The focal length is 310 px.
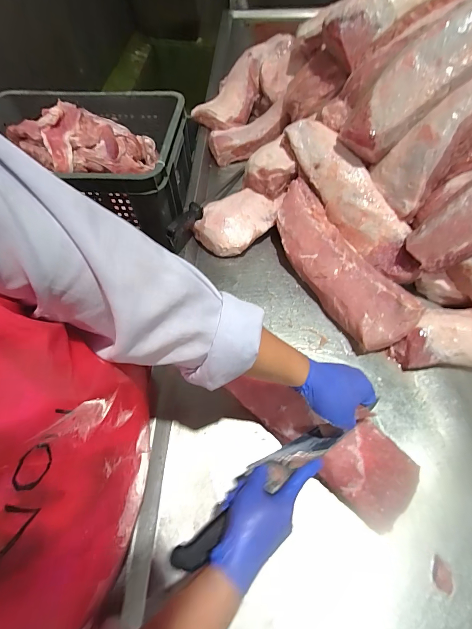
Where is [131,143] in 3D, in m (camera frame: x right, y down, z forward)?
(-0.267, -0.438, 0.802)

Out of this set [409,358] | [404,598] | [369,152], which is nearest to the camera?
[404,598]

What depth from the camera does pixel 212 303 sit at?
1.116ft

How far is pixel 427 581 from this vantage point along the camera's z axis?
0.43 meters

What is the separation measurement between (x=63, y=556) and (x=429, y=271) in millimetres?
690

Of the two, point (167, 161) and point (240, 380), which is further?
point (167, 161)

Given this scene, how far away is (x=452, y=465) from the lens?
509mm

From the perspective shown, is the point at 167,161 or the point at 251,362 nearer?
the point at 251,362

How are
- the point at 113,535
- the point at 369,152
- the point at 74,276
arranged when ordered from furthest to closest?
the point at 369,152 > the point at 113,535 > the point at 74,276

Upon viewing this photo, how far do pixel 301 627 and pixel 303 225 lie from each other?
2.253 feet

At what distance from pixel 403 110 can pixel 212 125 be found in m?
0.58

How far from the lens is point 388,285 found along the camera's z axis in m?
0.62

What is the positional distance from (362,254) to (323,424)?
0.40 metres

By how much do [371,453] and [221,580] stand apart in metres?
0.27

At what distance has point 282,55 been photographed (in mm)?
1046

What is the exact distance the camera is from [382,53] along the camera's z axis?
2.246ft

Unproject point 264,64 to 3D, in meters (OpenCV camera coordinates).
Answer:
(0.094, -0.812, 1.020)

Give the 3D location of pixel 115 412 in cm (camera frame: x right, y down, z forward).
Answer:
(-12.7, 10.4, 33.1)

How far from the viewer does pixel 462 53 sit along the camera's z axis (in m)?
0.56

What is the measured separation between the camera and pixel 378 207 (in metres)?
0.68

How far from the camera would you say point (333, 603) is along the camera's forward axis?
0.44 m

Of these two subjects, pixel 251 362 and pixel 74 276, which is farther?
pixel 251 362

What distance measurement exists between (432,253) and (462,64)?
0.33m
